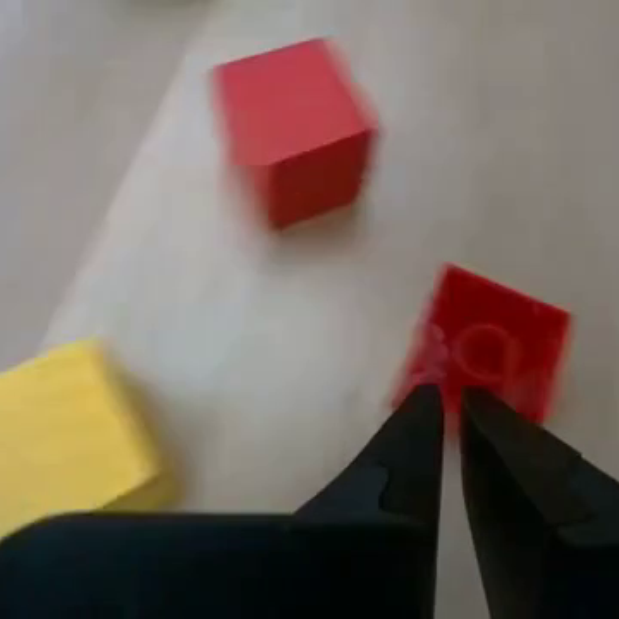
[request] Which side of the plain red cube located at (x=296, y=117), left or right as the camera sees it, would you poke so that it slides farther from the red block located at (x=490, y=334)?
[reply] right
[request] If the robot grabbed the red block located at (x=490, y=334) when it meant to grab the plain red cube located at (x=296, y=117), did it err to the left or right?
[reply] right
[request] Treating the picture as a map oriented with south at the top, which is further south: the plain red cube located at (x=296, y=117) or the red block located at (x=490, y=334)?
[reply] the plain red cube
